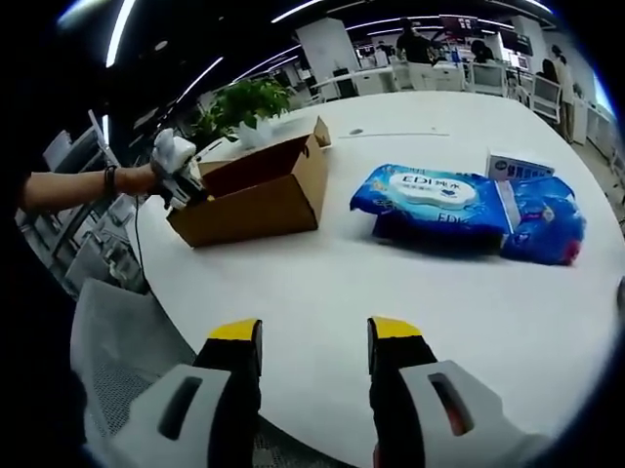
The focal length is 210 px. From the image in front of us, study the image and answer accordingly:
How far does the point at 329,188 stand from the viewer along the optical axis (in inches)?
13.95

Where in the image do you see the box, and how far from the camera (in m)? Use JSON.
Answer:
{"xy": [259, 205], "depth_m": 0.273}

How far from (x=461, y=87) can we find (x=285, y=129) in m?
2.676

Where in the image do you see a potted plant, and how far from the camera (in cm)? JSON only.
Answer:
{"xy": [244, 100], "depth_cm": 60.7}

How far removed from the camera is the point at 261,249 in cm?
30.5

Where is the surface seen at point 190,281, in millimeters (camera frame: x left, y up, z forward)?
(218, -91, 312)

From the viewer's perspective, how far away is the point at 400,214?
0.196 meters

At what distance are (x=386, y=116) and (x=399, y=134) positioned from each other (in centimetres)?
17.2

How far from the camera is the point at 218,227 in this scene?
0.323 metres

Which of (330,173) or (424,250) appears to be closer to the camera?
(424,250)

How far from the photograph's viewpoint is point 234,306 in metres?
0.242

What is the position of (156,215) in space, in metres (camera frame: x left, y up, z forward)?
(0.718, 0.067, 0.742)

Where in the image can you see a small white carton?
(518,164)

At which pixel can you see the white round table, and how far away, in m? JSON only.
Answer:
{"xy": [391, 292], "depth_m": 0.187}

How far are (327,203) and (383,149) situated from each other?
0.628 feet

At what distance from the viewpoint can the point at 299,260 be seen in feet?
0.859

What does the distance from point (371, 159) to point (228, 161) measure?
39.2 cm

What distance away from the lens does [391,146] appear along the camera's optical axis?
392 mm

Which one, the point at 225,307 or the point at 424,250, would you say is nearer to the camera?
the point at 424,250

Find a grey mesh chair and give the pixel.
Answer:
(117, 361)

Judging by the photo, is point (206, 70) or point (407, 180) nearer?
point (407, 180)

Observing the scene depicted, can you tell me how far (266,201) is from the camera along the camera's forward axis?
26.6 centimetres
